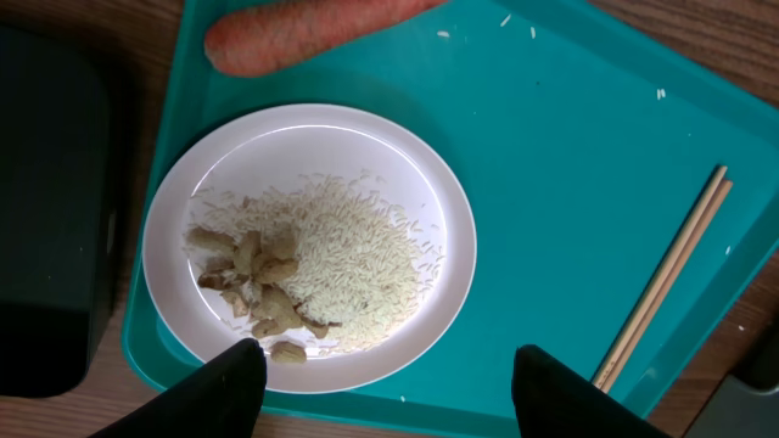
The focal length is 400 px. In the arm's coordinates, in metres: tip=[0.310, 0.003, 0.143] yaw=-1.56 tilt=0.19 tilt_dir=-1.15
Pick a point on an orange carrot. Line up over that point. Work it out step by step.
Orange carrot: at (263, 38)
Spot straight below the gripper: (345, 187)
Offset right in the image ≈ -0.035 m
Offset up in the image ≈ 0.075 m
Image right, in the arm's axes = (cos(yaw), sin(yaw)) = (cos(-1.56), sin(-1.56)) = (0.011, -1.000)
Image up, in the arm's axes = (-sin(yaw), cos(yaw)) = (1.000, 0.011)
Move = offset right × image right + offset up × image up = -0.035 × (0.011, -1.000) + 0.075 × (1.000, 0.011) = (0.075, 0.036) m
Goal = tip + move = (0.310, 0.003) + (0.075, 0.036) = (0.385, 0.039) m
Distance to move = √(0.075² + 0.036²) = 0.083 m
Lined up already (within 0.02 m)? 0.083 ≥ 0.02, so no
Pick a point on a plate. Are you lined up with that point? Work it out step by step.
Plate: at (293, 145)
Spot straight below the gripper: (345, 187)
Offset right in the image ≈ -0.027 m
Offset up in the image ≈ 0.024 m
Image right, in the arm's axes = (cos(yaw), sin(yaw)) = (cos(-1.56), sin(-1.56)) = (0.011, -1.000)
Image up, in the arm's axes = (-sin(yaw), cos(yaw)) = (1.000, 0.011)
Move = offset right × image right + offset up × image up = -0.027 × (0.011, -1.000) + 0.024 × (1.000, 0.011) = (0.024, 0.027) m
Goal = tip + move = (0.310, 0.003) + (0.024, 0.027) = (0.334, 0.030) m
Distance to move = √(0.024² + 0.027²) = 0.036 m
Lined up (within 0.02 m)? 0.036 ≥ 0.02, so no
